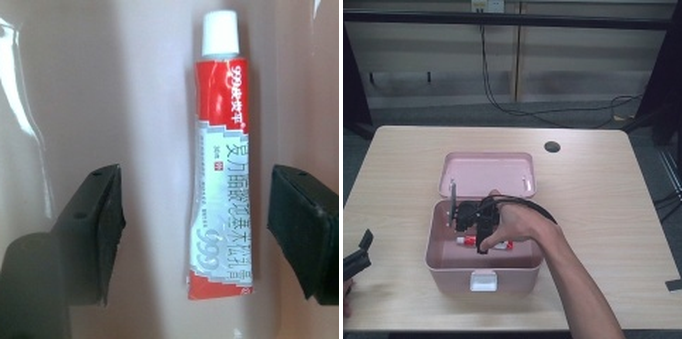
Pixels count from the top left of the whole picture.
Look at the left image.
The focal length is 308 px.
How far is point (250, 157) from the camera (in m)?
0.144
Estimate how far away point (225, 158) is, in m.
0.130
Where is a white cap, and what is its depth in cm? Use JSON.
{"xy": [220, 34], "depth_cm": 12.3}
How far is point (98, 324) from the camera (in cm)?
16.0
